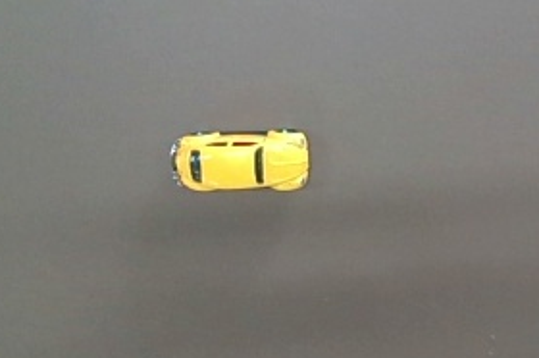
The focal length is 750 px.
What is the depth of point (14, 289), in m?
0.632
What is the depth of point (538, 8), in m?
0.600
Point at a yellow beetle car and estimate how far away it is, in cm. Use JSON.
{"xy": [241, 162], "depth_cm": 58.4}
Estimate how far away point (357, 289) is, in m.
0.641
